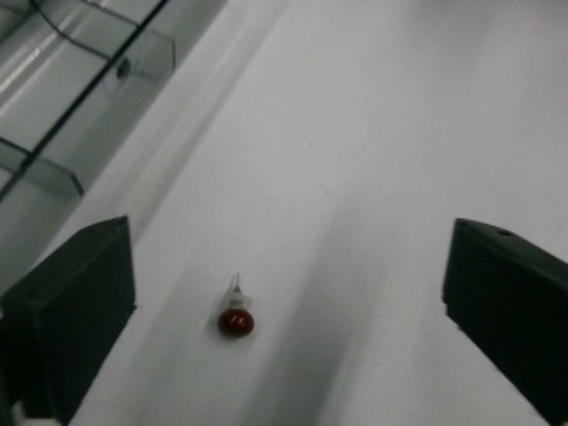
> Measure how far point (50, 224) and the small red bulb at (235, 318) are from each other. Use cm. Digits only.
6.7
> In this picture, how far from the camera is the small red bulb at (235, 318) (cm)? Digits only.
11.6
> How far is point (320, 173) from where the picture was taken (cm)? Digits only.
15.5
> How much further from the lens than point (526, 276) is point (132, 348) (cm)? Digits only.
4.3
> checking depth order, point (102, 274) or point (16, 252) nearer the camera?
point (102, 274)
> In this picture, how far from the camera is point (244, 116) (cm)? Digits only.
15.7
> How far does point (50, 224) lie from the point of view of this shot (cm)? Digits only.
12.0
